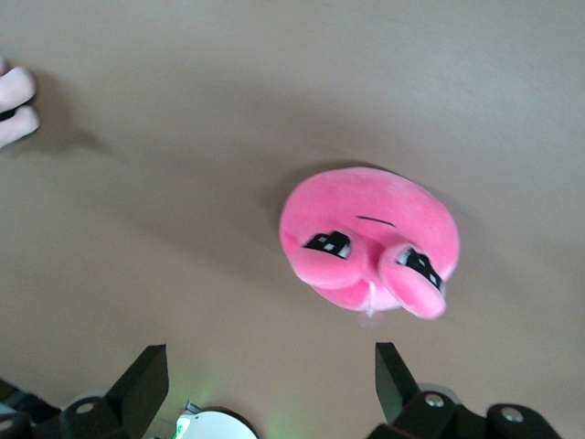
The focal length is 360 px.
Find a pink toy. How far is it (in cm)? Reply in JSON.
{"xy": [368, 238], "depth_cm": 30.7}
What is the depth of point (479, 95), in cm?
37.1
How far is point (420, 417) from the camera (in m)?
0.097
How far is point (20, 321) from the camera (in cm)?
69.8
